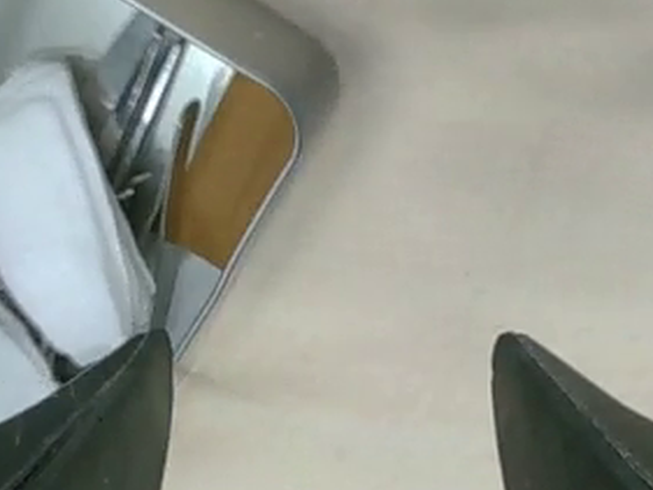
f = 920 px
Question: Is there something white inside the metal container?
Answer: Yes, there is something white and folded-looking inside it.

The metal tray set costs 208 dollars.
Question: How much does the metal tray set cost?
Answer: 208 dollars

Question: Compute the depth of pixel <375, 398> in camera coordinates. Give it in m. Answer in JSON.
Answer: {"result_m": 0.246}

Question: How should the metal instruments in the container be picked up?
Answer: Carefully, avoiding any sharp tips

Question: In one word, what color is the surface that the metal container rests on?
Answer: Beige

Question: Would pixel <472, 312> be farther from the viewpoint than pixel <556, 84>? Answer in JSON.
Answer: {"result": true}

